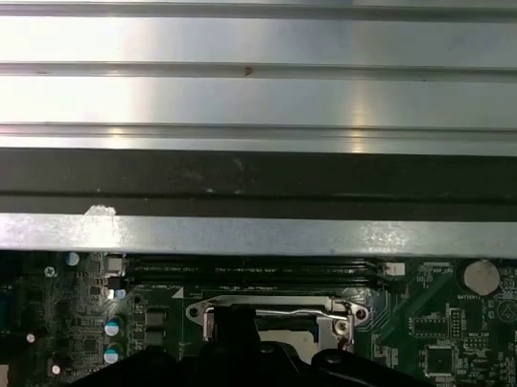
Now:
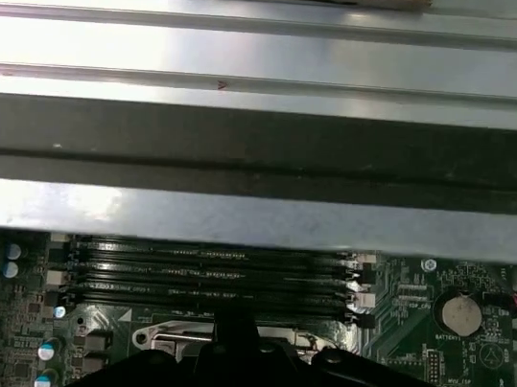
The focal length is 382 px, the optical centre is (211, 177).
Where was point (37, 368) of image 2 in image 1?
[104, 342]
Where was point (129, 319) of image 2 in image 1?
[181, 296]
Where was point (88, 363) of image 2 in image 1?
[149, 336]
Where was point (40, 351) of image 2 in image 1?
[106, 327]
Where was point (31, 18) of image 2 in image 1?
[60, 16]
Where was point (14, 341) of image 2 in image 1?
[81, 320]
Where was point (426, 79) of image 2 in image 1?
[445, 56]
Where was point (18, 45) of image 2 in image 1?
[51, 44]
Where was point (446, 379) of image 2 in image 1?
[467, 333]
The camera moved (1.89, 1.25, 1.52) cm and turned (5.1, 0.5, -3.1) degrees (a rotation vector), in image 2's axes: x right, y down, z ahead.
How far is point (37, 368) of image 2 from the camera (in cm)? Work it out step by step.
Same point in image 1: (104, 342)
Lens distortion: small
With the camera's turn undone = (104, 342) rotated by (-5.1, -0.5, 3.1) degrees = (86, 378)
Shift in x = 86 - 37 = 49 px
Pixels from centre = 86 - 211 = -125 px
Depth = (focal length · move right - pixels from centre · move ahead) / shift = (382 · 1.89 - (-125) · 1.52) / 49 = (721.98 - (-190)) / 49 = 911.98 / 49 = 18.6 cm
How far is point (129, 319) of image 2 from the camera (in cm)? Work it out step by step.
Same point in image 1: (181, 296)
Lens distortion: small
With the camera's turn undone = (181, 296) rotated by (-5.1, -0.5, 3.1) degrees = (169, 333)
Shift in x = 169 - 129 = 40 px
Pixels from centre = 169 - 211 = -42 px
Depth = (focal length · move right - pixels from centre · move ahead) / shift = (382 · 1.89 - (-42) · 1.52) / 40 = (721.98 - (-63.84)) / 40 = 785.82 / 40 = 19.6 cm
